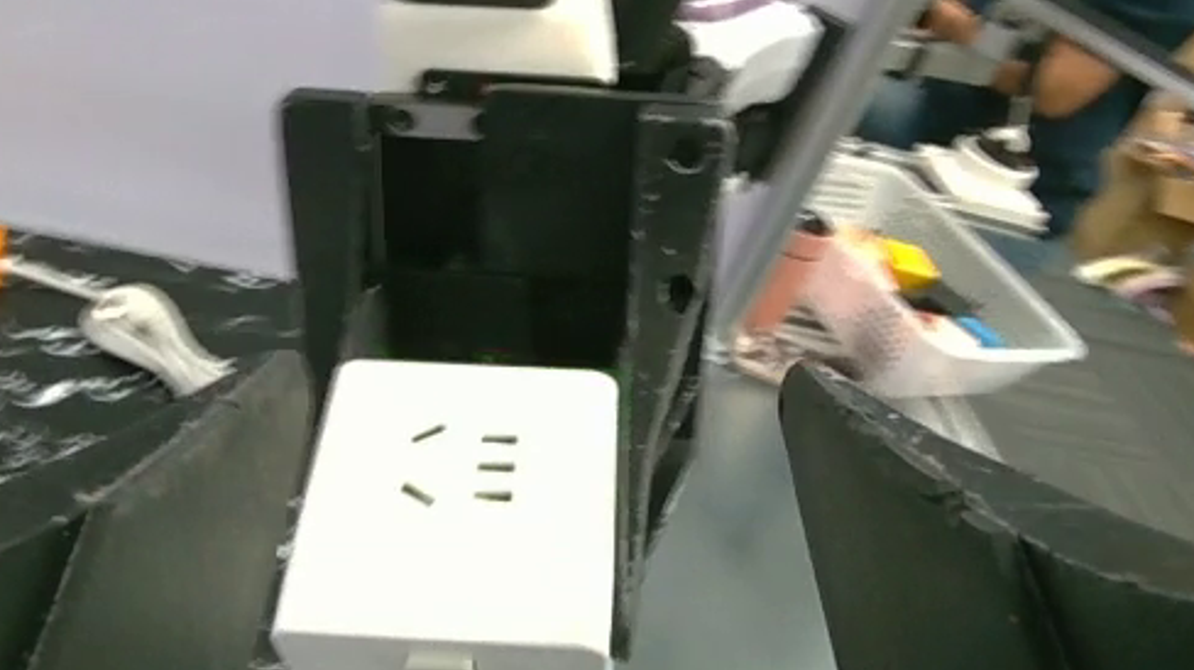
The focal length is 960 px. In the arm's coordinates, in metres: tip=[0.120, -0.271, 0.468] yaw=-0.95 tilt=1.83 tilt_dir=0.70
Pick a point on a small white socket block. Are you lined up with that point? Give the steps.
Small white socket block: at (448, 573)
Where the gripper would land, going straight down: (477, 544)
Offset right in the picture ≈ -0.005 m
Offset up in the picture ≈ -0.005 m
Picture right, in the arm's axes = (cos(yaw), sin(yaw)) = (cos(-0.95), sin(-0.95)) = (0.582, -0.813)
Picture up, in the arm's axes = (-sin(yaw), cos(yaw)) = (0.813, 0.582)
Move = offset right × picture right + offset up × picture up = -0.005 × (0.582, -0.813) + (-0.005) × (0.813, 0.582) = (-0.007, 0.001) m
New position = tip + move = (0.120, -0.271) + (-0.007, 0.001) = (0.113, -0.270) m
Distance to move = √((-0.007)² + 0.001²) = 0.007 m
Lined up (within 0.02 m)? 0.007 < 0.02, so yes
